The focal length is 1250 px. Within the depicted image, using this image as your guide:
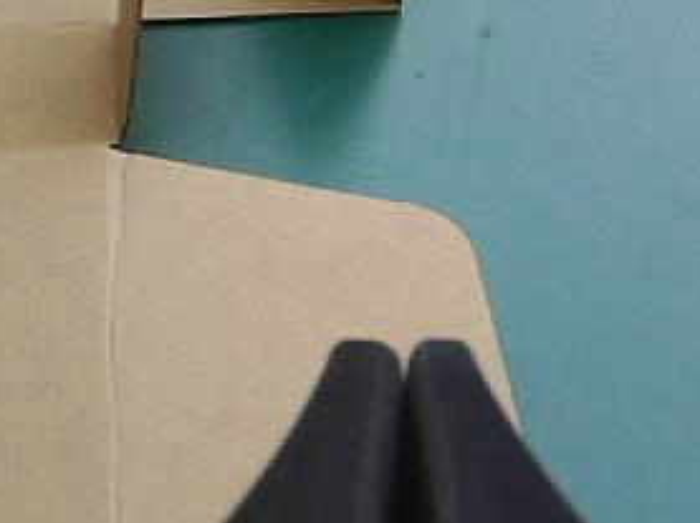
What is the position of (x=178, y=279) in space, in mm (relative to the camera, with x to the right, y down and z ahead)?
(-48, 5, 355)

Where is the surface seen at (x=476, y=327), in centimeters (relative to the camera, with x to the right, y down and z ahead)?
(3.5, 1.8, 35.0)

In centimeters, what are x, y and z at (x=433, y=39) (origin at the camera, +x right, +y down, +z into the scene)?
(3.0, -8.0, 44.3)

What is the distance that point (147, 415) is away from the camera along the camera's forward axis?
0.324m

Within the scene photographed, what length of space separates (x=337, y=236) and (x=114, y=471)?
97 mm

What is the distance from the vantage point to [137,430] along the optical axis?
32.0 cm

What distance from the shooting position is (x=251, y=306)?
0.349m

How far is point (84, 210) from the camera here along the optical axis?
37.1 centimetres

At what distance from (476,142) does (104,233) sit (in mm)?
123

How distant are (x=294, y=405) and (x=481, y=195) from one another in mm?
99

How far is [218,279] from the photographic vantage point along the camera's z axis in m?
0.356

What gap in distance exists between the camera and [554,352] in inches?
13.71

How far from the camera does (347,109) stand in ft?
1.355

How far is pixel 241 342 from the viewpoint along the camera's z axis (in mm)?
341

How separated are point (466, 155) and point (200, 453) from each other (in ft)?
0.451

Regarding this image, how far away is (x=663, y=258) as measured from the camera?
0.374 meters

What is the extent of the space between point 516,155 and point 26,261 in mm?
155
